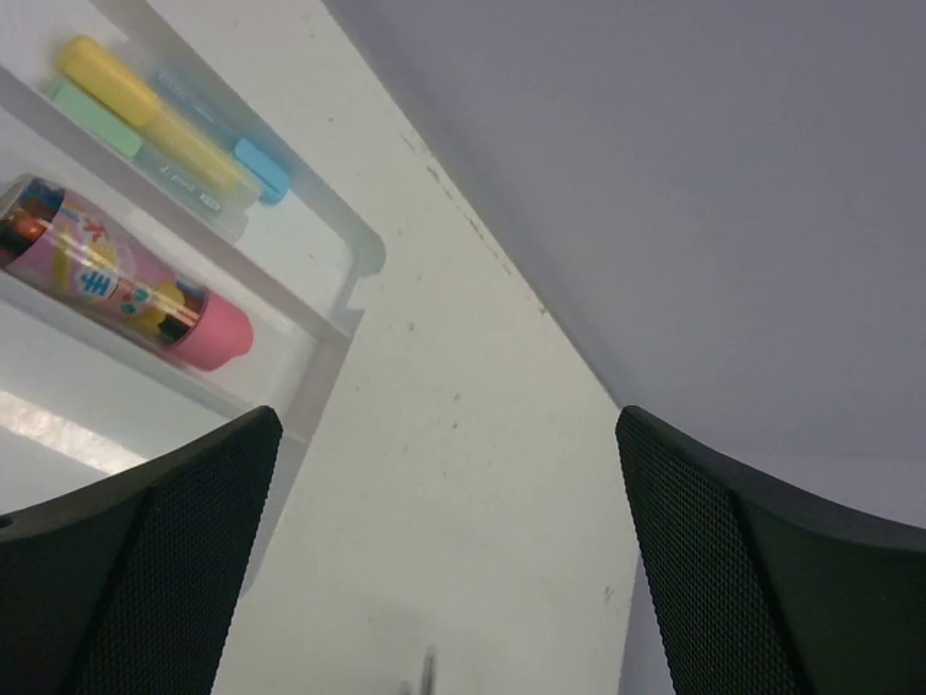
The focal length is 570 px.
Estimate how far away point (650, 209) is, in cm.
56.3
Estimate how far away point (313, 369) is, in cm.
40.0
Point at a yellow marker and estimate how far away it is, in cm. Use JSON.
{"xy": [84, 61], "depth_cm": 28.3}
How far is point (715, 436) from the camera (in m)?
0.935
